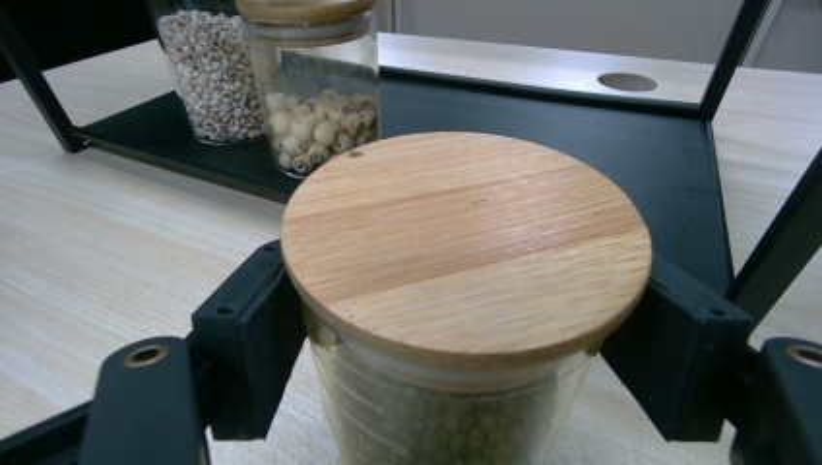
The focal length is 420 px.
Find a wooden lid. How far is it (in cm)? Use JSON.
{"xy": [466, 245], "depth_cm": 6.6}
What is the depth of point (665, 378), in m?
0.07
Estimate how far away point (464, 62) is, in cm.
44.9
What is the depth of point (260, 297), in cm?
6.4
